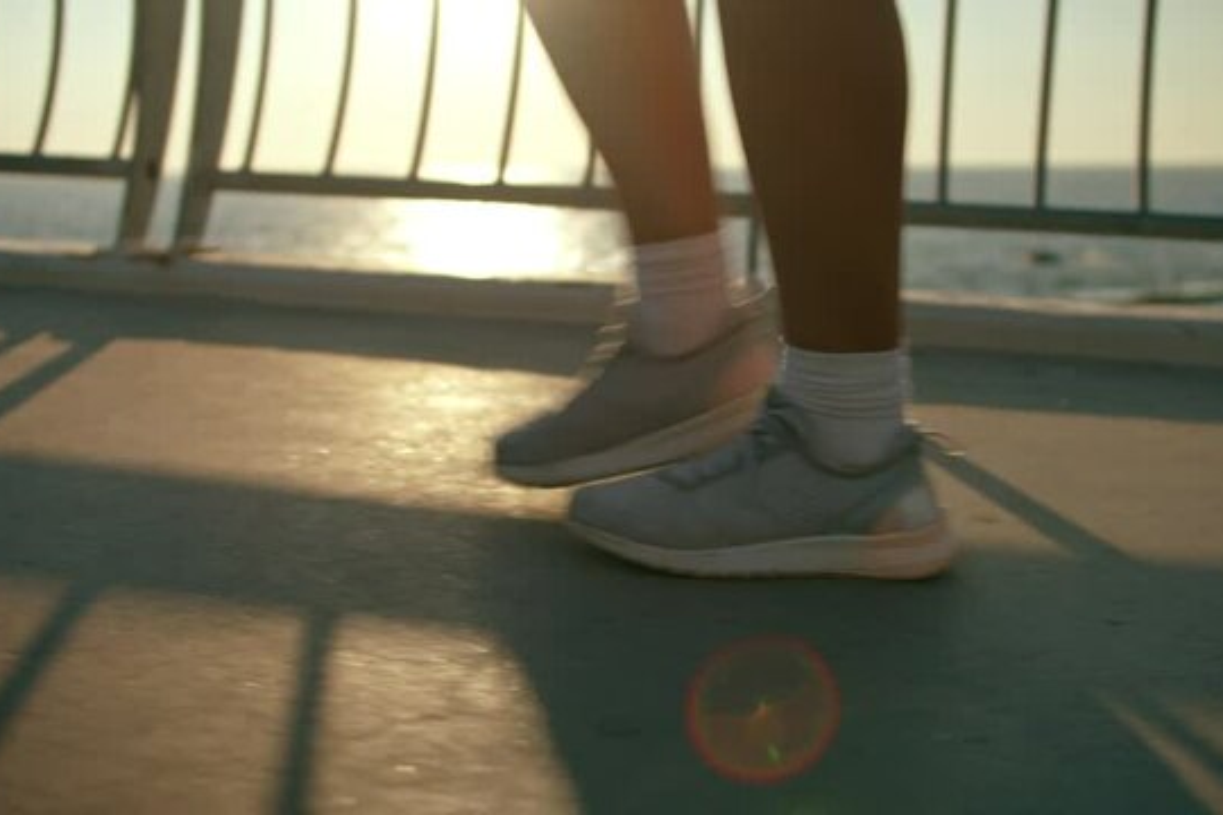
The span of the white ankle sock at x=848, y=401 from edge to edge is 9 centimeters.
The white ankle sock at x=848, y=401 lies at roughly 150 centimeters from the camera.
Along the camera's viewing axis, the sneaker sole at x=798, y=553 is 150 centimeters out.
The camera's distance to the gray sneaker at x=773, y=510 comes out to 151 centimeters.
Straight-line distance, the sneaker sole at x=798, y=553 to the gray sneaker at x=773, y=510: 3 centimeters.
